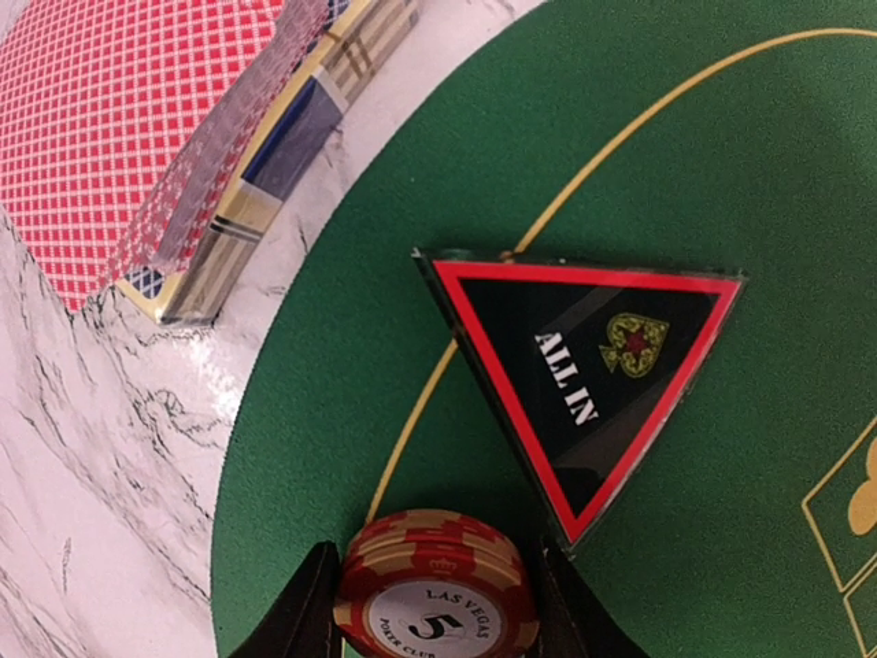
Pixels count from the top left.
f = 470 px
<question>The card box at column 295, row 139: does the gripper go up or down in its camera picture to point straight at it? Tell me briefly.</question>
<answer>In the picture, up.</answer>
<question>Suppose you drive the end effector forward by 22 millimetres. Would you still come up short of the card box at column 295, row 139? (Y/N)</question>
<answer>Y</answer>
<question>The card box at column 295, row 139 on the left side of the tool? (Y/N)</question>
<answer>Y</answer>
